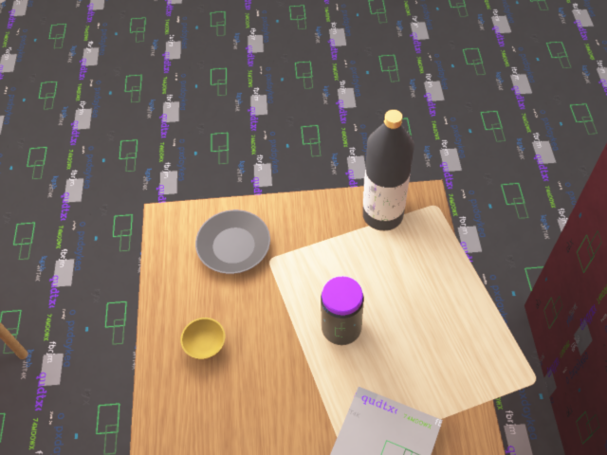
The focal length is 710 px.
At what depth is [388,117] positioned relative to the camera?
1257 mm

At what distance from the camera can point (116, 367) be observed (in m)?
2.10

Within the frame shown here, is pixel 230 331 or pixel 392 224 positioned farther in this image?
pixel 392 224

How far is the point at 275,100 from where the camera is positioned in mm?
2659

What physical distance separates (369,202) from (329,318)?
284mm

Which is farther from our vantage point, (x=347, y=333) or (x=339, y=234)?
(x=339, y=234)

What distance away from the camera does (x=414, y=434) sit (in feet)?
4.09

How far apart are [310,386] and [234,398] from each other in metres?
0.14

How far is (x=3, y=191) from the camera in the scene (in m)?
2.47

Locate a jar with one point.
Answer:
(341, 310)

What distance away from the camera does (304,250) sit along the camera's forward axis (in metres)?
1.48

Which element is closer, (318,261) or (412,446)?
(412,446)

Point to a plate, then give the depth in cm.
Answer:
[232, 241], 149.0 cm

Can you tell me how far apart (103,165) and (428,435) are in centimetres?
168.1

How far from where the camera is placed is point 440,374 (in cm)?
131.9

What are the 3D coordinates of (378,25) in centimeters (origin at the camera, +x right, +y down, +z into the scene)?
(30.5, -81.9, 286.2)

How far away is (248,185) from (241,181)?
3.2 cm

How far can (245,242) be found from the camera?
1488 mm

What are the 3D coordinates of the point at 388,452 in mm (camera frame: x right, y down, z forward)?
(148, 392, 1231)

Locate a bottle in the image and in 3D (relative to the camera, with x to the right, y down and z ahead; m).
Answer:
(387, 173), at (0.158, -0.101, 1.329)

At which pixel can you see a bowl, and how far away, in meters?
(203, 337), 1.372 meters
